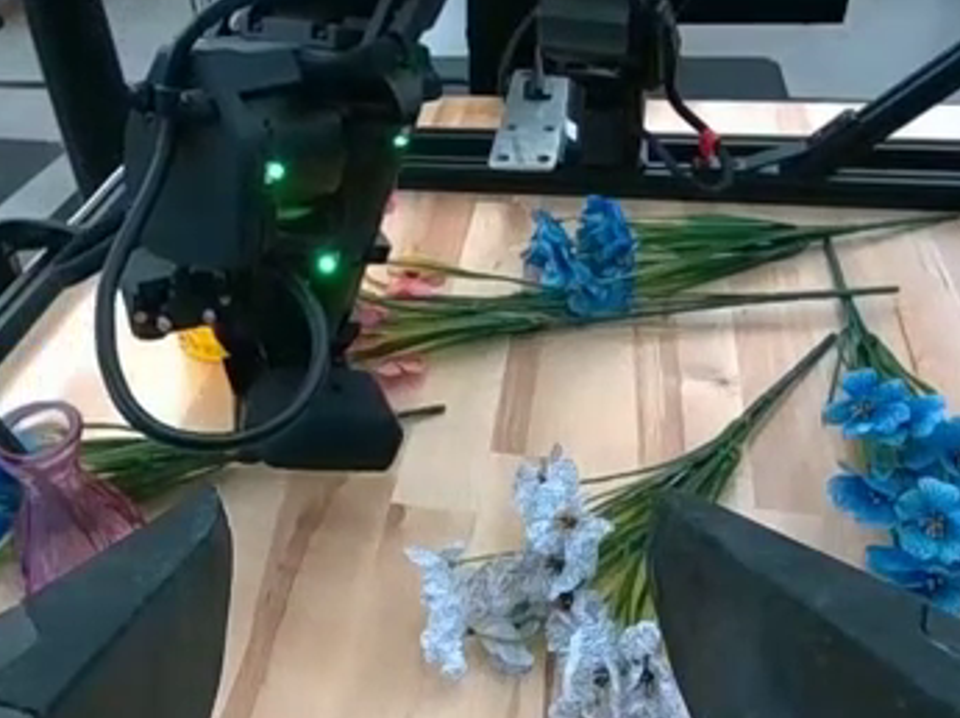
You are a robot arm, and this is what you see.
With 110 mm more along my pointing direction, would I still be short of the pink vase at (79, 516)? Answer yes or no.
Yes
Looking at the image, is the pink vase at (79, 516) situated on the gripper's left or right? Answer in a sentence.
With respect to the fingers, the pink vase at (79, 516) is located on the left.
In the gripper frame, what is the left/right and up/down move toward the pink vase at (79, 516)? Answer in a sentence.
It's 127 mm left and 127 mm down in the gripper's frame.
